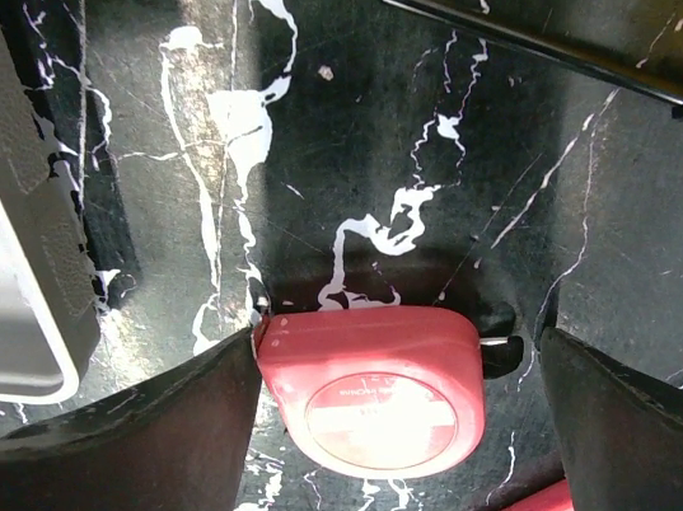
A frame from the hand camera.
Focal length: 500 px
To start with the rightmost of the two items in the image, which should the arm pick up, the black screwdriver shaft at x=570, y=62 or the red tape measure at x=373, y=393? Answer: the black screwdriver shaft
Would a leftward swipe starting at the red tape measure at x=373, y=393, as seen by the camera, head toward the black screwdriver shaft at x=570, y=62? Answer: no
